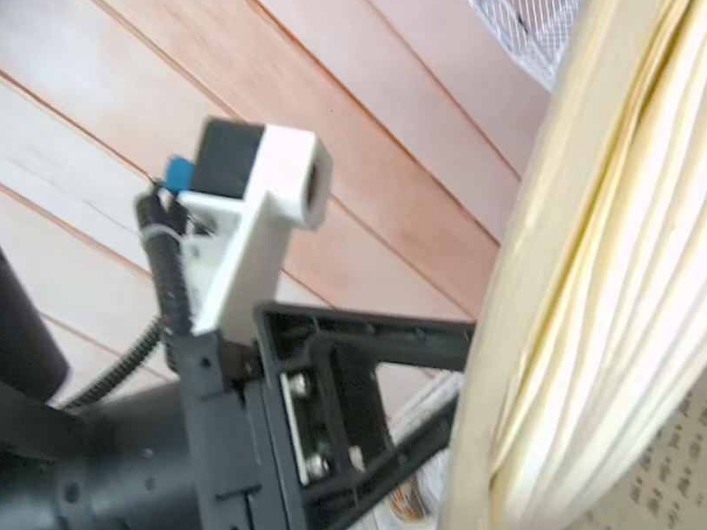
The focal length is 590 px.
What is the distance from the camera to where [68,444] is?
208mm

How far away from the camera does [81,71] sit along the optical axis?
1.321 feet

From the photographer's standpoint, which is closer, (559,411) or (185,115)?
(559,411)

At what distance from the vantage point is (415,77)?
42.8 cm

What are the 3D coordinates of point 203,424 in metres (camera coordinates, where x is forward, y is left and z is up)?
(0.178, 0.041, -0.043)

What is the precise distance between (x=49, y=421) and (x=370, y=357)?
10.4 cm

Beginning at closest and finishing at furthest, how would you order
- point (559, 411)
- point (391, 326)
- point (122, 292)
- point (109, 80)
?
1. point (559, 411)
2. point (391, 326)
3. point (109, 80)
4. point (122, 292)

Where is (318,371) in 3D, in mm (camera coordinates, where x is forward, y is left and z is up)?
(174, 9, -29)

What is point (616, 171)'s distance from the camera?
87mm

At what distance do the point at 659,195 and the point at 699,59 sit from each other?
20 millimetres

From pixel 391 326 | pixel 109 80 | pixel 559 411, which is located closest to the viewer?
pixel 559 411

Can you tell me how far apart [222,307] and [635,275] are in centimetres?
15.2

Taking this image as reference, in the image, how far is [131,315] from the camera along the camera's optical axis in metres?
0.500

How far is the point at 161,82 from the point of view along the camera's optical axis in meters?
0.411

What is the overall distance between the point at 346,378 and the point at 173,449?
0.199ft

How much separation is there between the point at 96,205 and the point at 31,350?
0.860ft

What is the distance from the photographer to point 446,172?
18.41 inches

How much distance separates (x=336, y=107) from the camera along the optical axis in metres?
0.432

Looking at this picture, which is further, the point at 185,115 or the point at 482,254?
the point at 482,254

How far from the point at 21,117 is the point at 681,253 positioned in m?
0.426

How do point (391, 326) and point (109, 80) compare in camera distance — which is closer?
point (391, 326)

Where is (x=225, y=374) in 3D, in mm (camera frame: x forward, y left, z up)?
(181, 36, -30)

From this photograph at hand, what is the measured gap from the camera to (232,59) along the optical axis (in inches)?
16.06
